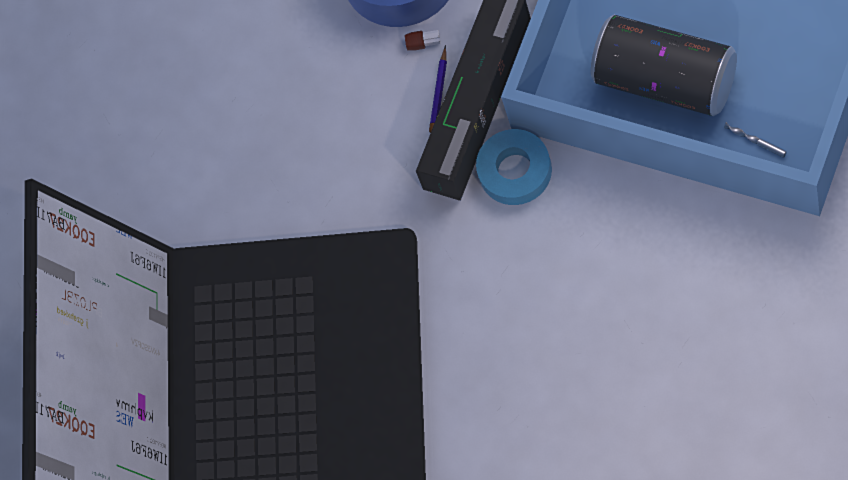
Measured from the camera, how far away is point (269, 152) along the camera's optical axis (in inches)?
124.72

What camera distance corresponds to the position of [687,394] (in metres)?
3.022

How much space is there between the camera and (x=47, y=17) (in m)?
3.253

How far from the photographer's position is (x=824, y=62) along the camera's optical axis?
10.217 ft

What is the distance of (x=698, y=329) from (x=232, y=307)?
16.88 inches

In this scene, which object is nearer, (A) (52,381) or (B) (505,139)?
(A) (52,381)

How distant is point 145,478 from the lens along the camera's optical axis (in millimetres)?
3013

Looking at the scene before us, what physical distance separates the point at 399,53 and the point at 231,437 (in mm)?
406

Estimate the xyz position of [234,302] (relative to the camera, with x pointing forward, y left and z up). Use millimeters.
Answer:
(3106, 174, -58)

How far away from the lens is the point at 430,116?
3157mm

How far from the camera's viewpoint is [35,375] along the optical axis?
290.7 centimetres

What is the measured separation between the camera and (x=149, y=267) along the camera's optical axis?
10.150ft

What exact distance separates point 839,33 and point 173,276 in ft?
2.153

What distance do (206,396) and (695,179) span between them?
0.489 meters

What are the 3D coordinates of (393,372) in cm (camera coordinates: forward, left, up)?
(305.8, 2.8, -12.0)
